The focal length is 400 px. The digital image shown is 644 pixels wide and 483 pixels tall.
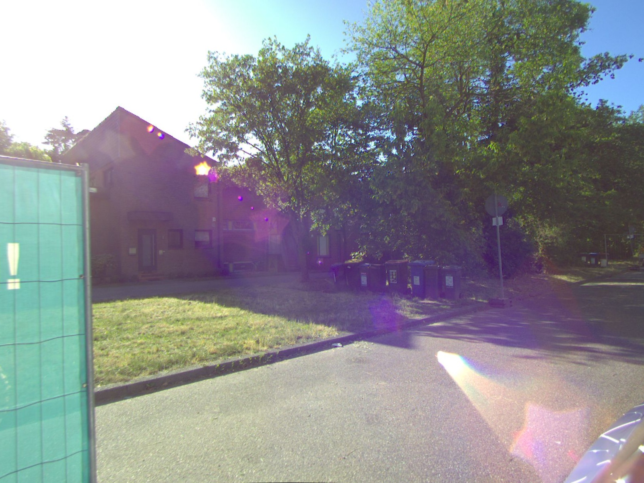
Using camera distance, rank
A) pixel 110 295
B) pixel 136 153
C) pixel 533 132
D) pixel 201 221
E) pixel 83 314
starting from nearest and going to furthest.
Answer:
pixel 83 314 → pixel 533 132 → pixel 110 295 → pixel 136 153 → pixel 201 221

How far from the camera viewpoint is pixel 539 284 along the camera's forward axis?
1434cm

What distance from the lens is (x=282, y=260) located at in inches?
1186

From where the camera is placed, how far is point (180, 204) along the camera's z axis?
21966mm

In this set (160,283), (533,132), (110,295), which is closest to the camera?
(533,132)

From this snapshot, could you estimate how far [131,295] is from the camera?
13.2 m

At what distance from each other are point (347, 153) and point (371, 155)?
5339mm

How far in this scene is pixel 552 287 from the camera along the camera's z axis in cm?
1440

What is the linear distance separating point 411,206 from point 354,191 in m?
2.89

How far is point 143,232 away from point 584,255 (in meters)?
23.8

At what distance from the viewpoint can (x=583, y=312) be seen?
9298mm

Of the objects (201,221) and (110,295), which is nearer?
(110,295)

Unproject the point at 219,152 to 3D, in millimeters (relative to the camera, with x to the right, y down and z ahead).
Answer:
(-3676, -3086, 14095)

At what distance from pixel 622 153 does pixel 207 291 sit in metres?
26.5

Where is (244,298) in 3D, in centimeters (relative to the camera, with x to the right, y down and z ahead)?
(-222, 155, 1132)

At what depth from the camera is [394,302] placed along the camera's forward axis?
34.0ft

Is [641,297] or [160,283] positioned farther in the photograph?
[160,283]

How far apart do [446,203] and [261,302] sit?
18.0 feet

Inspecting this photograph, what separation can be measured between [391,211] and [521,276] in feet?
24.3

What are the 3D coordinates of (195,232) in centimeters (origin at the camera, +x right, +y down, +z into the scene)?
(-738, -54, 2282)

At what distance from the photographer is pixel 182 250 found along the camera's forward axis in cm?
2200

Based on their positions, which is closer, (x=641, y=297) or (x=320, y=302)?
(x=320, y=302)

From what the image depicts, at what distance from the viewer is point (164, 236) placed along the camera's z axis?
21.3m
